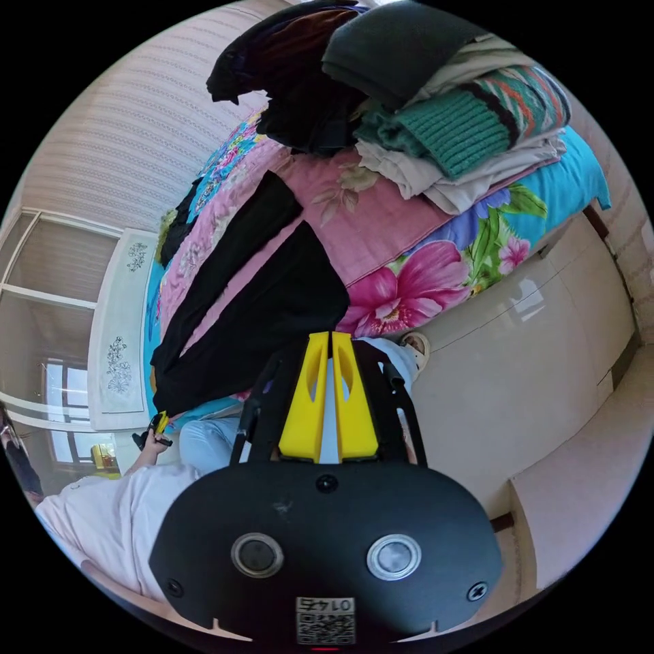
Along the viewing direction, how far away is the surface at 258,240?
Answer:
Looks like 38.6cm.
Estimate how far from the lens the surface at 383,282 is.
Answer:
I'd say 26.4cm.
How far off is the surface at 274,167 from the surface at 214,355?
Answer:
About 56.2cm.
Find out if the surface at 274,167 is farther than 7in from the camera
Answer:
yes
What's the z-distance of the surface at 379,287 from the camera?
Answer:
Somewhere near 26.7cm.
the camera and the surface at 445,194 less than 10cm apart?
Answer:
no
